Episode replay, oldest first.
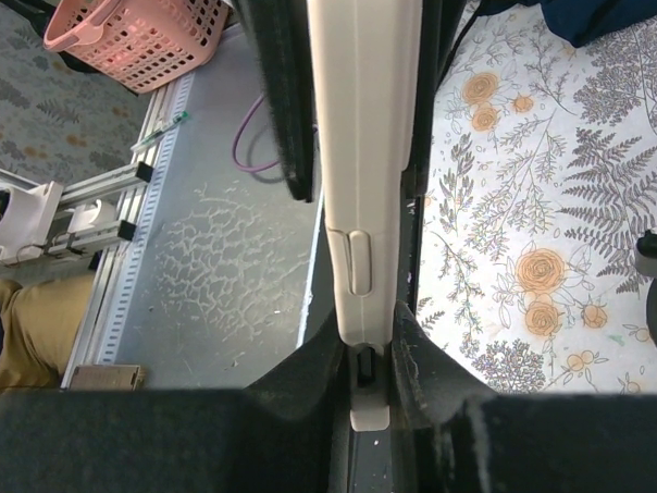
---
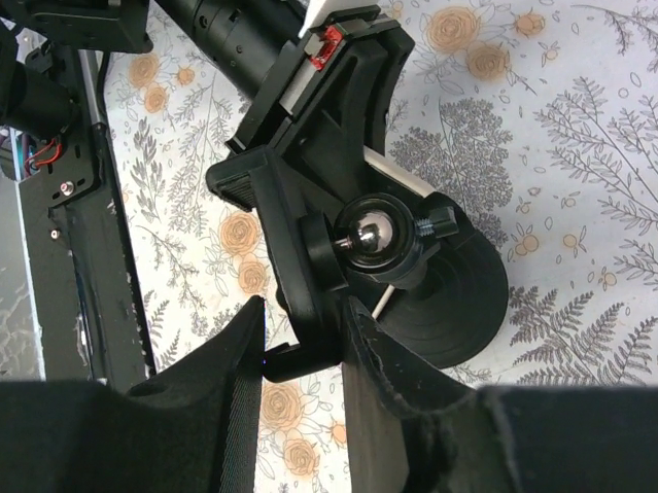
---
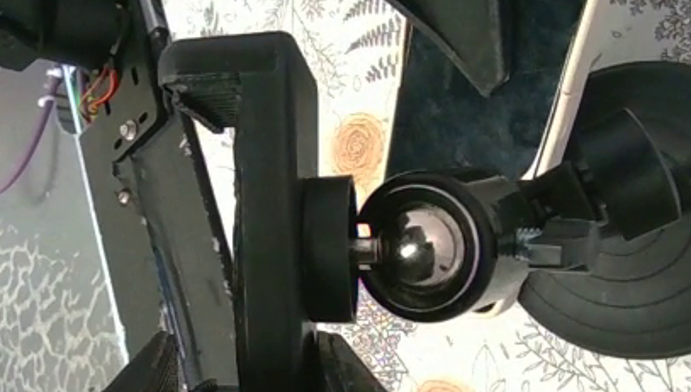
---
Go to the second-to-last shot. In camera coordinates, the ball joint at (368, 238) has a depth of fifteen centimetres.
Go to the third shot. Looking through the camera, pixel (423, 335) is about thirty-seven centimetres away.
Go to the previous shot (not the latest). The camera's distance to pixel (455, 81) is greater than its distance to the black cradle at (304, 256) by twenty-one centimetres.
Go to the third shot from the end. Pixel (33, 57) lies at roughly two hundred centimetres from the camera.
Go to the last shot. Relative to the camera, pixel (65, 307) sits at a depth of fifty-eight centimetres.
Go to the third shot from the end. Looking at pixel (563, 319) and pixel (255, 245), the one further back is pixel (255, 245).
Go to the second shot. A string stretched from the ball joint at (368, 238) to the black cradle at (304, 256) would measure three centimetres.
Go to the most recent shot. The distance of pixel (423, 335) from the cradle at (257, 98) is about twenty-six centimetres.
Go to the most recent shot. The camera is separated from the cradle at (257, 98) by thirteen centimetres.
